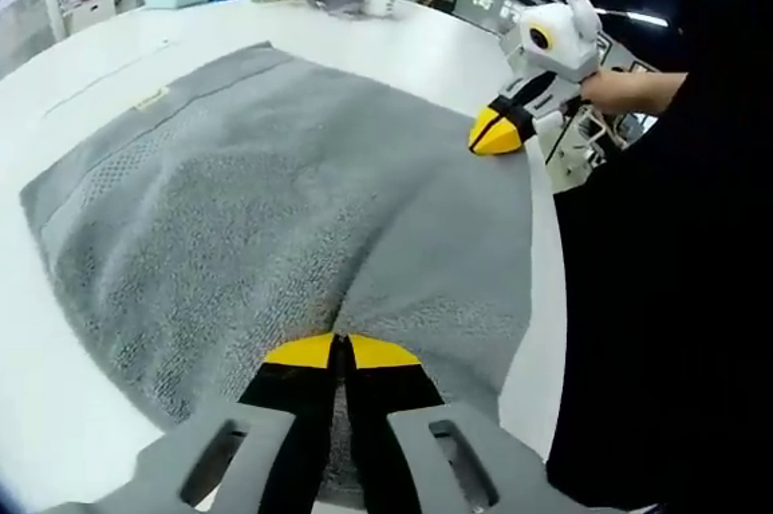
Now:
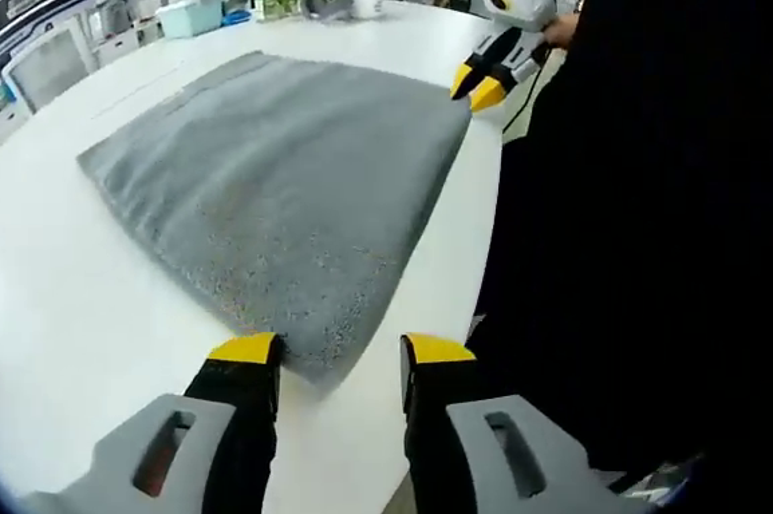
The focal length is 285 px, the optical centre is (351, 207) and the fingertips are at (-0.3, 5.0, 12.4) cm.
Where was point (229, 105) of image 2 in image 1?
[235, 126]
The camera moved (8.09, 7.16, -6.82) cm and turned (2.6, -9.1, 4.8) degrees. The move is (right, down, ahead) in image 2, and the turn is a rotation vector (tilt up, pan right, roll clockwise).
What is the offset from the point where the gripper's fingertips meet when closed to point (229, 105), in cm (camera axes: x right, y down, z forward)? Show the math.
Same point in image 1: (235, 126)
Lens distortion: too large to triangulate
Estimated depth ≈ 28.4 cm
Right of the camera ≈ -13.6 cm
Down from the camera ≈ -11.5 cm
Offset = (right, down, depth) - fingertips = (-13.6, -11.5, 28.4) - (-0.3, 5.0, 12.4) = (-13.3, -16.5, 16.0) cm
Between the fingers? no
